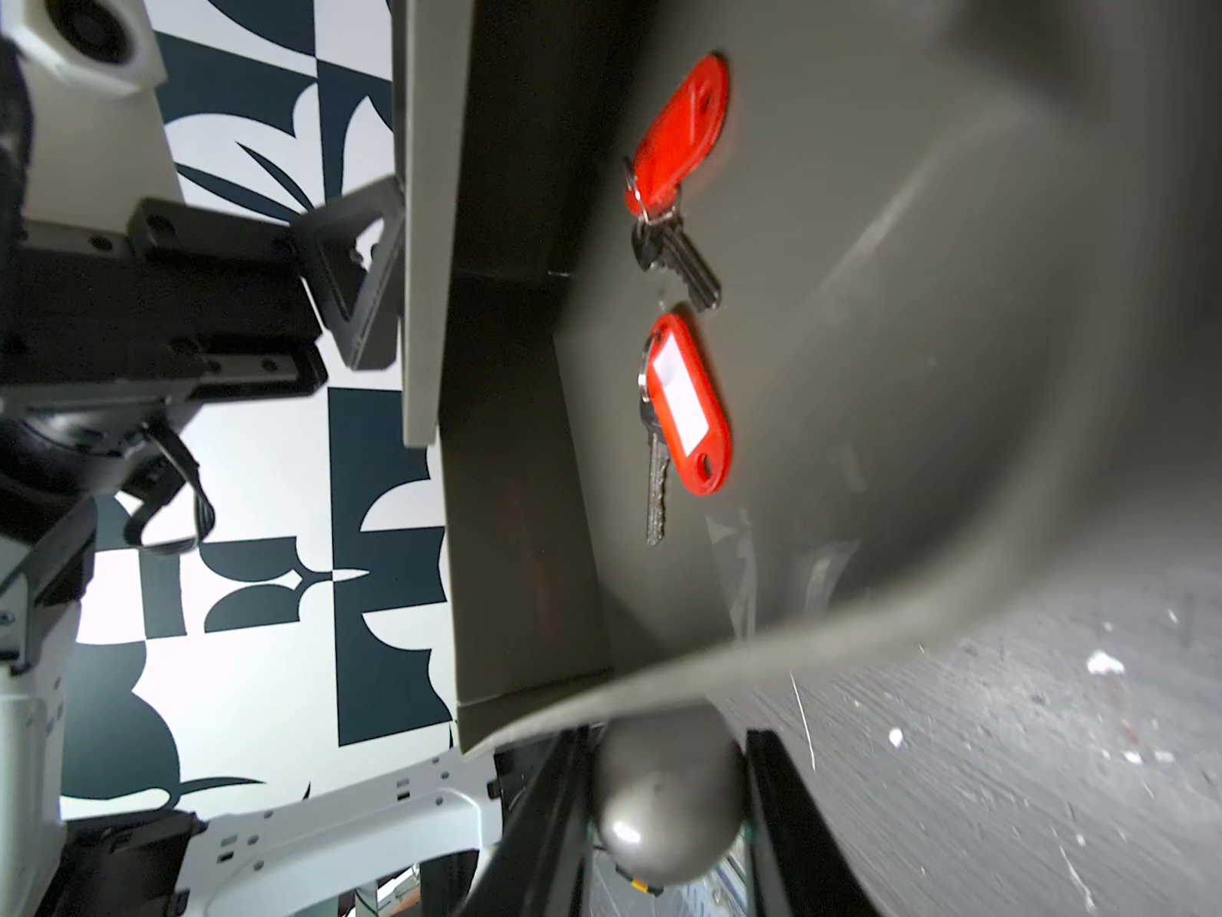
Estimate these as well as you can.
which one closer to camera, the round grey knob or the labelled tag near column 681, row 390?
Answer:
the round grey knob
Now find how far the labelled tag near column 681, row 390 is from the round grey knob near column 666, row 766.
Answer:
about 7.2 cm
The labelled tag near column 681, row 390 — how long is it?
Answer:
about 4.0 cm
